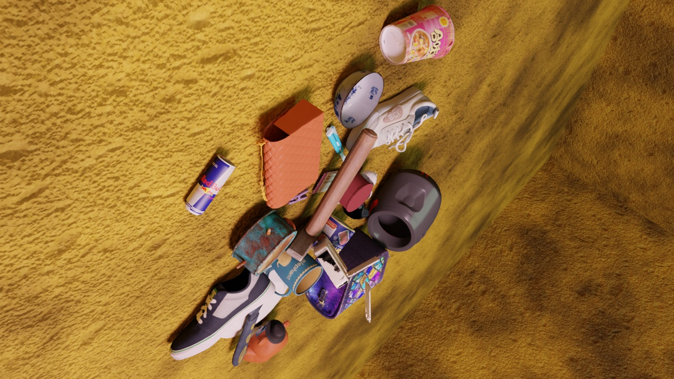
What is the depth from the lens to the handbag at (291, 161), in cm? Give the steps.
Edges: (294, 105), (285, 204)
True span across the line of sight ≈ 16.8 cm
Apparent span = sqrt((294 - 285)^2 + (204 - 105)^2) = 99 px
Focal length ≈ 480 px
Distance = focal length * true span / apparent span = 480 * 16.8 / 99 = 81.5 cm
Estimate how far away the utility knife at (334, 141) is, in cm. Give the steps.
Edges: (329, 126), (343, 161)
True span across the line of sight ≈ 7.6 cm
Apparent span = sqrt((343 - 329)^2 + (161 - 126)^2) = 38 px
Distance = focal length * true span / apparent span = 480 * 7.6 / 38 = 96.0 cm
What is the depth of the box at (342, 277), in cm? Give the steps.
Edges: (367, 235), (367, 320)
True span across the line of sight ≈ 18.6 cm
Apparent span = 320 - 235 = 85 px
Distance = focal length * true span / apparent span = 480 * 18.6 / 85 = 105.0 cm
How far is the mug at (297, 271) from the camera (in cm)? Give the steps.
Edges: (311, 256), (274, 292)
True span across the line of sight ≈ 11.1 cm
Apparent span = sqrt((311 - 274)^2 + (292 - 256)^2) = 52 px
Distance = focal length * true span / apparent span = 480 * 11.1 / 52 = 102.5 cm
